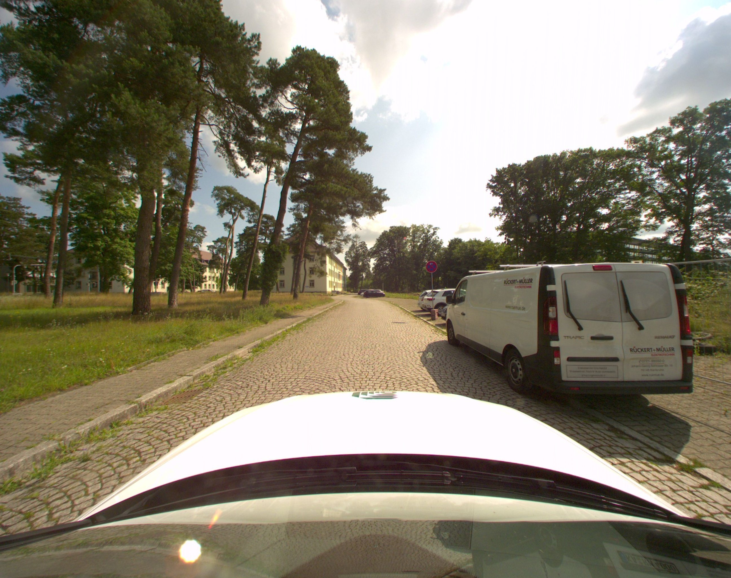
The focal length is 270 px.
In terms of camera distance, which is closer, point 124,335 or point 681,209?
point 124,335

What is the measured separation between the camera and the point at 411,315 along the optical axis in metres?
16.8

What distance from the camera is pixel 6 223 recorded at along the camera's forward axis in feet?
158

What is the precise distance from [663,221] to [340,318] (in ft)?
179

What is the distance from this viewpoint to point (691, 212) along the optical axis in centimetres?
3551

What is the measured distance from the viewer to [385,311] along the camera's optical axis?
19.2 metres

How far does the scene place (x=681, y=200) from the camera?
40.4 meters

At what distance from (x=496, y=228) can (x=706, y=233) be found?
33.4 m

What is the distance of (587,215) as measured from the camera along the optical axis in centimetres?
4516

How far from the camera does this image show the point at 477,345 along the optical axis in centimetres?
566

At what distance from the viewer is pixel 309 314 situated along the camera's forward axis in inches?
655

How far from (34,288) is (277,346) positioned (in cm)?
10557

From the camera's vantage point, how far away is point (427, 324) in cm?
1252

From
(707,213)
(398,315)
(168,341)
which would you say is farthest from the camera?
(707,213)

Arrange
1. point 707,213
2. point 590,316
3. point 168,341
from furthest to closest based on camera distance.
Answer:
point 707,213, point 168,341, point 590,316

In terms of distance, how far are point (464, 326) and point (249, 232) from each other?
61.7 metres

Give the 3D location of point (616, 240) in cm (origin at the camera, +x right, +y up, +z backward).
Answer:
(3947, 742, -4383)

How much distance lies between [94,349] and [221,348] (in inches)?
101

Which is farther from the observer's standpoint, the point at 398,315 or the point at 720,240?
the point at 720,240

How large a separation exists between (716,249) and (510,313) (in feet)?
172

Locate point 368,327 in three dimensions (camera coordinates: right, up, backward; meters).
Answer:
(-0.07, -1.59, -11.04)

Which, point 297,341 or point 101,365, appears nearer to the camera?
point 101,365

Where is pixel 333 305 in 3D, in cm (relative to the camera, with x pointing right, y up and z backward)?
(-354, -172, -2587)
